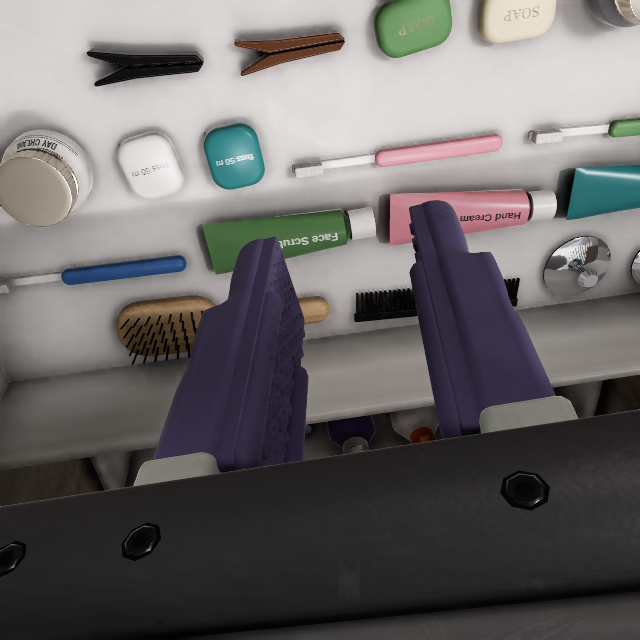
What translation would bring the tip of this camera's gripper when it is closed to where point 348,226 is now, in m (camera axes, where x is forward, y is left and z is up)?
(0.339, -0.016, 0.066)

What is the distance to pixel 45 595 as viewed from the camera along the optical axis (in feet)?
0.208

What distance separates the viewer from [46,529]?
0.071 meters

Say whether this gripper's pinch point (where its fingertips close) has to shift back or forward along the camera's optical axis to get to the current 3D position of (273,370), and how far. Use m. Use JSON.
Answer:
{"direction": "back", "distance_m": 0.036}

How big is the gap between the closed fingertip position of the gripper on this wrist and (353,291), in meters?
0.408

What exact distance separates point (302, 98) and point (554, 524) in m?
0.445

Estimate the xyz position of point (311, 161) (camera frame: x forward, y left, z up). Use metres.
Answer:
(0.482, 0.007, 0.134)

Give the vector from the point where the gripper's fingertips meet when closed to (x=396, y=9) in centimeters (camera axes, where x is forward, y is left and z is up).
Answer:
(25.6, -4.6, 20.9)

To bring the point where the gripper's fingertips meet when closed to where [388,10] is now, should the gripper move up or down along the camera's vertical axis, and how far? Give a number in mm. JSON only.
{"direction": "up", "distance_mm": 208}

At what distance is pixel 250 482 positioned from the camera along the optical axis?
0.069 metres

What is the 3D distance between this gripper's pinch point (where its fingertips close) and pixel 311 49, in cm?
32.4

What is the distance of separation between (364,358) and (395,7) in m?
0.299

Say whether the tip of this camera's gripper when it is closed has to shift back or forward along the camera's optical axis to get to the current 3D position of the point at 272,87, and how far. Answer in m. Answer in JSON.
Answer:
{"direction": "forward", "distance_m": 0.293}

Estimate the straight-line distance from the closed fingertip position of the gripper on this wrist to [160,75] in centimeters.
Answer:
33.6

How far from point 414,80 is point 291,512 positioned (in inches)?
17.79

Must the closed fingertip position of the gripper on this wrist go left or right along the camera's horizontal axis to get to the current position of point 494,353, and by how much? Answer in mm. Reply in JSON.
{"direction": "right", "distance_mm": 19}

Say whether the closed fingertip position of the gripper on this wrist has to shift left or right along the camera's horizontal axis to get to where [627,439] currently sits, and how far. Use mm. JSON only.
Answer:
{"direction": "right", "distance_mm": 24}

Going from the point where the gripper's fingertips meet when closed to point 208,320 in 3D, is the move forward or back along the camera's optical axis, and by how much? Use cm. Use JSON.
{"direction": "back", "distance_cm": 3.2}

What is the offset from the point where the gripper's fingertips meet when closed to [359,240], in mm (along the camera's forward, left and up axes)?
(377, -28, 60)

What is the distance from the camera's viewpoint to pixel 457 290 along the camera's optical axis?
0.106m
